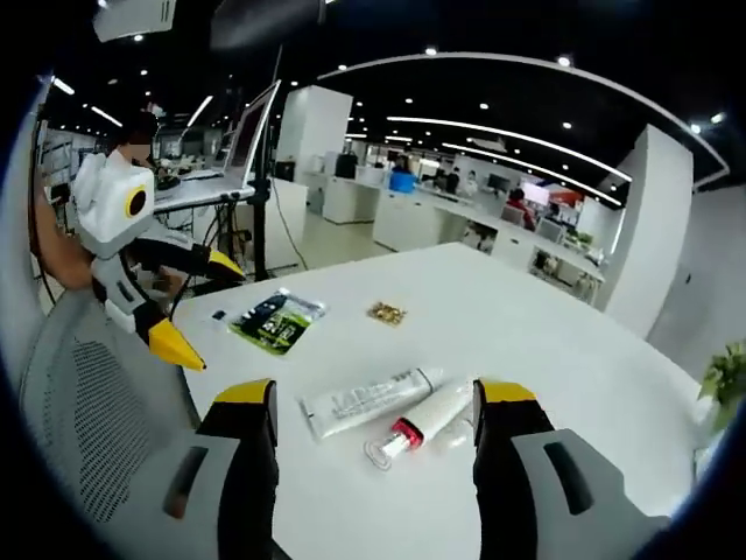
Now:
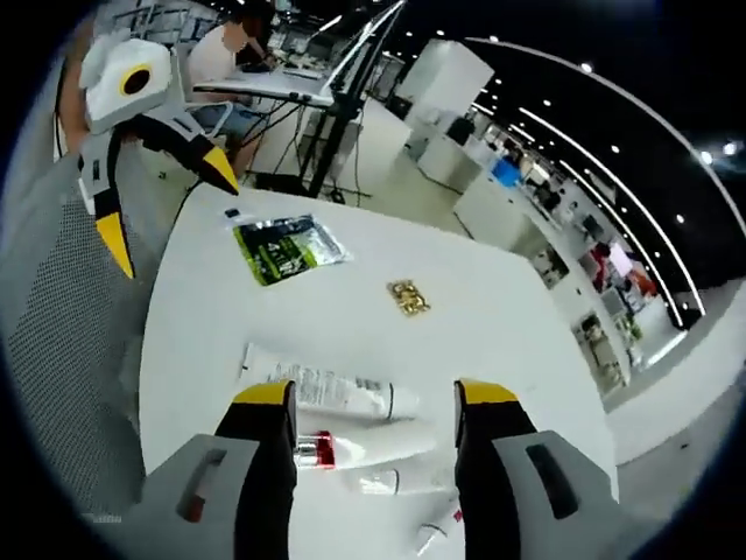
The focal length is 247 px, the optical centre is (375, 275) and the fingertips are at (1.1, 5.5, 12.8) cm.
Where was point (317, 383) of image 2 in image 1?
[371, 395]
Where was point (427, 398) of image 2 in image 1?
[447, 369]
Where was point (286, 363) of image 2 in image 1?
[337, 394]
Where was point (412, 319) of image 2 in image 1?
[399, 326]
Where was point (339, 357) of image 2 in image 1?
[369, 374]
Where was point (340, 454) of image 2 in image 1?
[422, 428]
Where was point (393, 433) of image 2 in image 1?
[443, 395]
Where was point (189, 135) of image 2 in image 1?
[187, 246]
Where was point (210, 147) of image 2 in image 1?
[208, 251]
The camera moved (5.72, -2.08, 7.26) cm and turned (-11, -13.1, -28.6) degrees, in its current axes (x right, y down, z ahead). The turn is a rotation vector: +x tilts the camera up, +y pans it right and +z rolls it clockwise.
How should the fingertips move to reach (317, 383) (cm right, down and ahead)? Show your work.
Same point in image 1: (371, 395)
Lens distortion: small
Without the rotation = (371, 395) rotated by (11, 13.1, 28.6) degrees = (382, 340)
Parallax in x = 382 - 317 = 65 px
Pixels from centre = 382 - 375 = 7 px
Depth = (focal length × move right - pixels from centre × move ahead) / parallax = (247 × 5.72 - 7 × 7.26) / 65 = (1412.84 - 50.82) / 65 = 1362.02 / 65 = 21.0 cm
Right of the camera ≈ -5.4 cm
Down from the camera ≈ 10.1 cm
Offset = (right, down, depth) - fingertips = (-5.4, 10.1, 21.0) - (1.1, 5.5, 12.8) = (-6.5, 4.6, 8.2) cm
Is that point where the fingertips would close? no
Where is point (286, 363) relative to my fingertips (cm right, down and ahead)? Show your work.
Same point in image 1: (337, 394)
Lens distortion: small
Without the rotation = (337, 394) rotated by (11, 13.1, 28.6) degrees = (356, 323)
Parallax in x = 356 - 286 = 70 px
Pixels from centre = 356 - 375 = -19 px
Depth = (focal length × move right - pixels from centre × move ahead) / parallax = (247 × 5.72 - (-19) × 7.26) / 70 = (1412.84 - (-137.94)) / 70 = 1550.78 / 70 = 22.2 cm
Right of the camera ≈ -8.8 cm
Down from the camera ≈ 8.7 cm
Offset = (right, down, depth) - fingertips = (-8.8, 8.7, 22.2) - (1.1, 5.5, 12.8) = (-9.9, 3.2, 9.4) cm
Is that point where the fingertips would close? no
